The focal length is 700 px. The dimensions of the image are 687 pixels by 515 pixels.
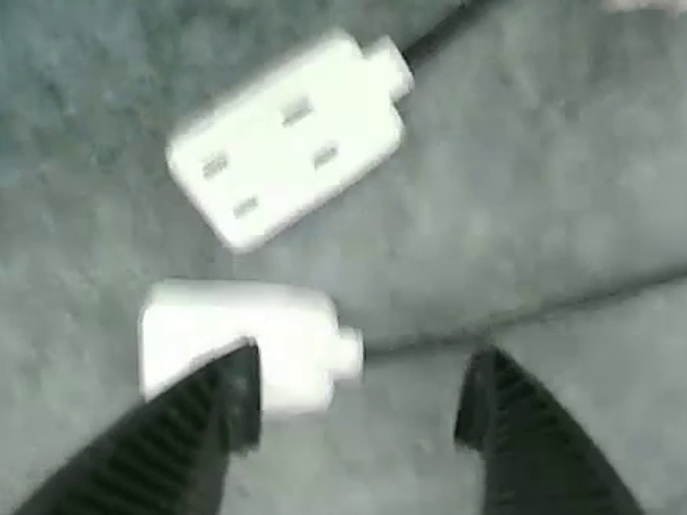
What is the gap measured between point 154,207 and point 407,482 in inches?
4.49

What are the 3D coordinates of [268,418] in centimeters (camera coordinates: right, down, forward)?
(-2.2, 4.7, 20.6)

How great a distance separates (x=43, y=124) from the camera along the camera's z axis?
16.9 centimetres

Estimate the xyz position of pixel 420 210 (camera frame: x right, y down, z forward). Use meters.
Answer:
(0.020, -0.012, 0.184)

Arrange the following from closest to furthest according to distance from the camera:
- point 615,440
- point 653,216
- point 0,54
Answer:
point 0,54
point 653,216
point 615,440

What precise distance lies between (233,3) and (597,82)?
0.287ft

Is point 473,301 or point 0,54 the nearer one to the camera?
point 0,54

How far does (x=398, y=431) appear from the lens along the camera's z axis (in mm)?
211

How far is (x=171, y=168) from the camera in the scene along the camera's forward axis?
17.5 centimetres

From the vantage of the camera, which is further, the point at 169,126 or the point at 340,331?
the point at 340,331

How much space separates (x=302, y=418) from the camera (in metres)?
0.207

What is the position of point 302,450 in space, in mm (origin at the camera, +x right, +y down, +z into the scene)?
(-12, 58, 211)

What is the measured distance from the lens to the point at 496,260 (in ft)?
0.625

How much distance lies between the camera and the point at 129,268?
0.605ft

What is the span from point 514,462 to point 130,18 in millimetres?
126

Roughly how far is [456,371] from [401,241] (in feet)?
0.145

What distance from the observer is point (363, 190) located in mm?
181

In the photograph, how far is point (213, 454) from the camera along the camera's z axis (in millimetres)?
109

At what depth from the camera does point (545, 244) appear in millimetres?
188

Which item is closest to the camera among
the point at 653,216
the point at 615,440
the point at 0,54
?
the point at 0,54

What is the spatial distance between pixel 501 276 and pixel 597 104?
0.164 ft

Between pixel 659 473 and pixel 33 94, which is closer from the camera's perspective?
pixel 33 94

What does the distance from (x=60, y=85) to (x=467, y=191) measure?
0.103 m
